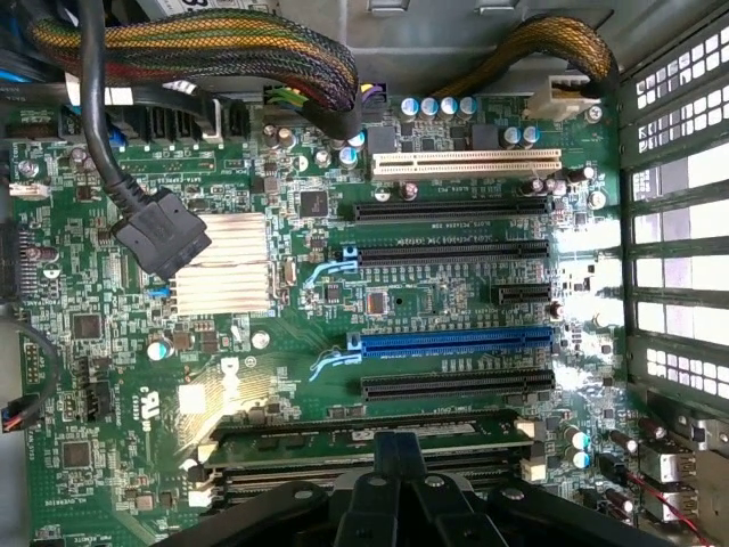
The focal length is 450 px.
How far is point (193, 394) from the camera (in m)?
0.208
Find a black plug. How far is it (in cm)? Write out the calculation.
Position in the image: (165, 236)
Edge pixels: (137, 207), (188, 262)
Size in pixels = √((188 - 137)² + (262 - 207)²) = 75 px
Actual size ≈ 2.4 cm
Depth = focal length · actual size / size in pixels = 450 · 2.4 / 75 = 14.4 cm
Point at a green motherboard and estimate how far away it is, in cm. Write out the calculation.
Position in the image: (246, 375)
Edge pixels: (49, 334), (621, 300)
Size in pixels = √((621 - 49)² + (334 - 300)²) = 573 px
Actual size ≈ 27.3 cm
Depth = focal length · actual size / size in pixels = 450 · 27.3 / 573 = 21.4 cm
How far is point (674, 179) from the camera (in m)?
0.188
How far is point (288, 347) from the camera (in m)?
0.210
